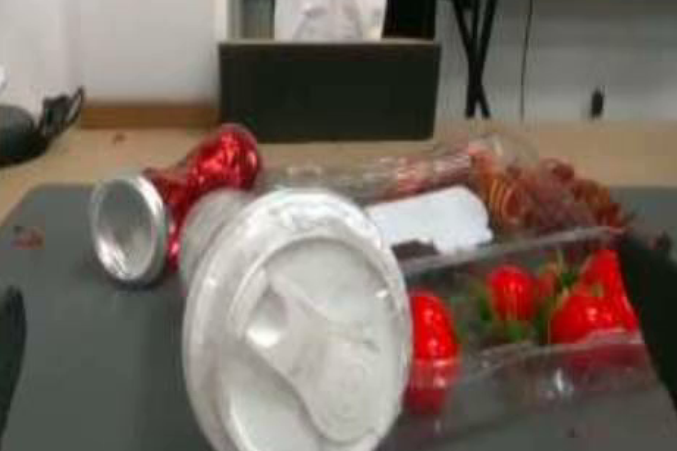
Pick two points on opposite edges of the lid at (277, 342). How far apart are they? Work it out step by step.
Physical size ≈ 8.8 cm
Edges: (182, 342), (410, 342)
Size in the image = 410 - 182 = 228 px
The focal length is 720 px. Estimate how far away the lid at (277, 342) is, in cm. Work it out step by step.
Depth = focal length × physical size / size in the image = 720 × 8.8 / 228 = 27.8 cm
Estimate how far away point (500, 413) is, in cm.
33.5
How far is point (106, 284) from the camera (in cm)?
46.5
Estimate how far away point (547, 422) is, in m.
0.333
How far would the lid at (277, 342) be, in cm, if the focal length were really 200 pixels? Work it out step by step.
Depth = focal length × physical size / size in the image = 200 × 8.8 / 228 = 7.7 cm
